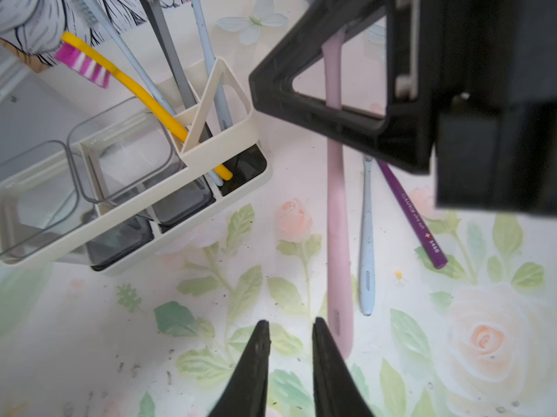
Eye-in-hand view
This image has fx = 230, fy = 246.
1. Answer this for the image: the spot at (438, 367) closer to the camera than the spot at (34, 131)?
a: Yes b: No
a
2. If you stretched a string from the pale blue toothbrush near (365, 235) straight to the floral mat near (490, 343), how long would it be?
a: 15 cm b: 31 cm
a
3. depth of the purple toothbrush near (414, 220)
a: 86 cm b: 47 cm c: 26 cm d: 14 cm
c
